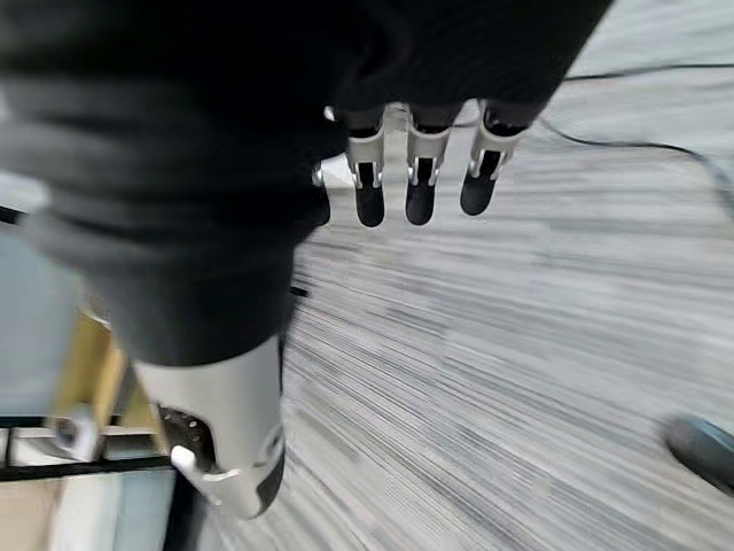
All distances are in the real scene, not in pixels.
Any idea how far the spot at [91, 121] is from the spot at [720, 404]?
68.2 cm.
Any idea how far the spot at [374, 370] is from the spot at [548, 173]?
56.2 cm.
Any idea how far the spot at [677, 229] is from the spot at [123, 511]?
152.1 cm.
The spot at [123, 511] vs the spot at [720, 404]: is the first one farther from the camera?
Yes.
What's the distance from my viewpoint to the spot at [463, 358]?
73.0 cm.
